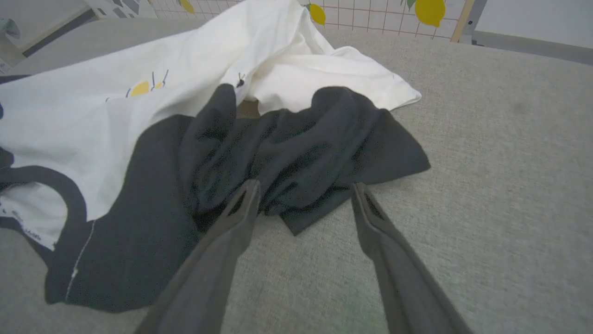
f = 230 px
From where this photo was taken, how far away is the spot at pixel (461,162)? ~15.3 centimetres
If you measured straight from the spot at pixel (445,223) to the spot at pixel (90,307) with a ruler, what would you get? ~21.6 centimetres
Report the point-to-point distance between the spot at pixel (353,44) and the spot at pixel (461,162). ~17.1 centimetres
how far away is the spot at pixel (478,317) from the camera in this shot ~11.2 centimetres
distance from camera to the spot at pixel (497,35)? ~65.2 centimetres
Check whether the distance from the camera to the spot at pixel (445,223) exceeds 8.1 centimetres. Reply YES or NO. YES
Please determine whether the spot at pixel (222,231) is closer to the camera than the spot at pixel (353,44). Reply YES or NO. YES
